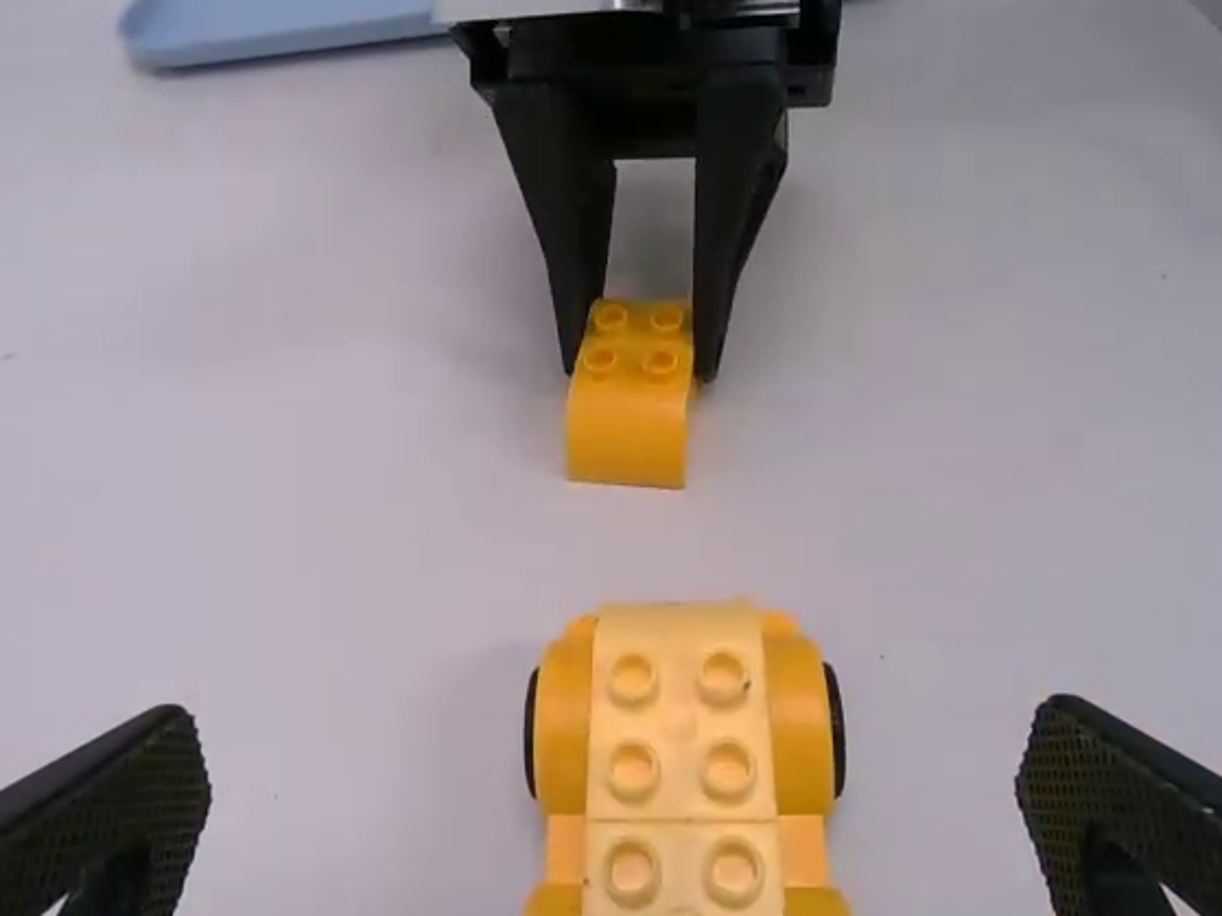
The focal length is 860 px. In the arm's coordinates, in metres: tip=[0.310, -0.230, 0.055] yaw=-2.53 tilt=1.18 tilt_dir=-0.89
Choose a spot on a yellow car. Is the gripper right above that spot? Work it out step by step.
Yellow car: at (680, 748)
Going straight down, the gripper lands at: (665, 872)
Gap right in the image: about 0.004 m
Gap up in the image: about 0.019 m
Image right, in the arm's axes = (cos(yaw), sin(yaw)) = (cos(-2.53), sin(-2.53)) = (-0.819, -0.574)
Image up, in the arm's axes = (-sin(yaw), cos(yaw)) = (0.574, -0.819)
Move = gap right * image right + gap up * image up = 0.004 * (-0.819, -0.574) + 0.019 * (0.574, -0.819) = (0.008, -0.018) m
New position = tip + move = (0.310, -0.230) + (0.008, -0.018) = (0.318, -0.248) m
Distance to move = sqrt(0.008^2 + (-0.018)^2) = 0.01970 m
Lined up (within 0.02 m)? 0.01970 < 0.02, so yes
